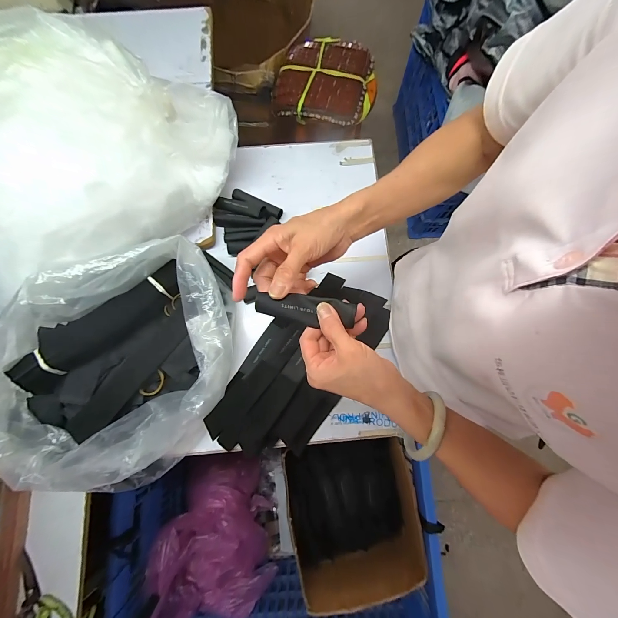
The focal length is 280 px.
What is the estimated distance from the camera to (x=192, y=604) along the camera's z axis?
825 millimetres

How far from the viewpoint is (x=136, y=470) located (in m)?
0.433

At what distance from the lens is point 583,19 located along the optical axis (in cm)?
20.0

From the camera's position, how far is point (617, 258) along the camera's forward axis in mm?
150

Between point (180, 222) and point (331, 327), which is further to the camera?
point (180, 222)

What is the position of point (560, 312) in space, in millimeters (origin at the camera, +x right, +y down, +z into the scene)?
(155, 2, 169)

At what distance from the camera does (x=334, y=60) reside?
2.760 feet

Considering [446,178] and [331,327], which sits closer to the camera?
[331,327]

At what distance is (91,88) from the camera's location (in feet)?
1.228

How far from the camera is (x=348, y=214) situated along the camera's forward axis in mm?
285

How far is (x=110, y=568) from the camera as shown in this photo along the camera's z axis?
0.678m

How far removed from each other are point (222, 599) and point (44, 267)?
1.021 meters

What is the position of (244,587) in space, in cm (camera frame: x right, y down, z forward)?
(-19.9, 86.0, 85.1)

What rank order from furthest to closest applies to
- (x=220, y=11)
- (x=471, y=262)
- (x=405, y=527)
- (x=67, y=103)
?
(x=220, y=11) > (x=405, y=527) > (x=67, y=103) > (x=471, y=262)

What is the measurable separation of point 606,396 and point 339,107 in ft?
3.081

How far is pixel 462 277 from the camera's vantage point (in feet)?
0.897

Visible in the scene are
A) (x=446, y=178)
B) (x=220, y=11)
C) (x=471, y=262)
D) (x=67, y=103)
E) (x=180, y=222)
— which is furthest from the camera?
(x=220, y=11)

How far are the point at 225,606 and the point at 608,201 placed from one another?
1217mm

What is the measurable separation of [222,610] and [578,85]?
127.8 centimetres

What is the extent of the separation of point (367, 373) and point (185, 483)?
3.219ft

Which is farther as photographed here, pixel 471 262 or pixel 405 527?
pixel 405 527

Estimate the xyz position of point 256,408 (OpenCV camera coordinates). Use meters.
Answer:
(-0.084, 0.159, 0.440)

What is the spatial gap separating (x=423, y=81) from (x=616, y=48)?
52.37 inches
